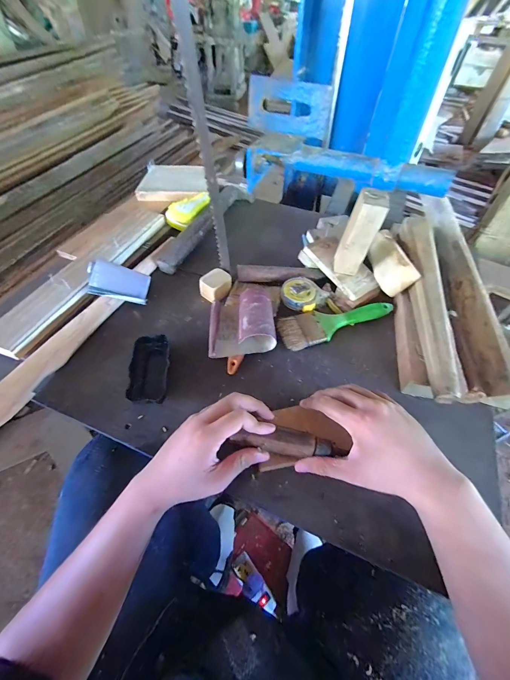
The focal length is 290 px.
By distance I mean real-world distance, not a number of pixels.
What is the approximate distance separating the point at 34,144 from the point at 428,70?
153.0cm

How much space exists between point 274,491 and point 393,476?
5.22 inches

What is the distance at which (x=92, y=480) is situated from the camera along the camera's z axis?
44.1 centimetres

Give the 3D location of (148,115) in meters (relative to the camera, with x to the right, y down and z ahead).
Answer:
(-0.628, -1.333, 1.709)

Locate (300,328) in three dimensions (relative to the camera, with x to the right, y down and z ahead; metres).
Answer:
(0.074, -0.019, 0.465)

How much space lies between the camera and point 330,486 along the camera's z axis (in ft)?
1.098

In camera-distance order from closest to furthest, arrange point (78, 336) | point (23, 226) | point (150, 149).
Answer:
point (78, 336) → point (23, 226) → point (150, 149)

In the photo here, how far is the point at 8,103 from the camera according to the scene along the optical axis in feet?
3.958

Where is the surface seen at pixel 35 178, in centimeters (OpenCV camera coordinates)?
(-96.0, -70.8, 126.3)

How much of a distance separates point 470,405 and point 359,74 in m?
0.774

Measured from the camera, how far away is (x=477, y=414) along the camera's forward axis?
393 millimetres

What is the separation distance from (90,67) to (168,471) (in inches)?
85.24

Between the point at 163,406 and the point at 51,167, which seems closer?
the point at 163,406

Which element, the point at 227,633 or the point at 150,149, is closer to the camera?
the point at 227,633

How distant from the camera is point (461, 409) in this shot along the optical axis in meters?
0.401

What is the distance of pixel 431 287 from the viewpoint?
17.29 inches

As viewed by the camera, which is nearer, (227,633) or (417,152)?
(227,633)

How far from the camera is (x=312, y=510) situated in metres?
0.328

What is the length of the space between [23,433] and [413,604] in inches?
51.15

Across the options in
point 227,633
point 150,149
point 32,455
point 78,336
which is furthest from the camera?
point 150,149

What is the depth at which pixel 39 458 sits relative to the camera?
1046 millimetres

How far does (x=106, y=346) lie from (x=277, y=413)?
28.9 cm

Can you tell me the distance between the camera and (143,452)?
0.372 m
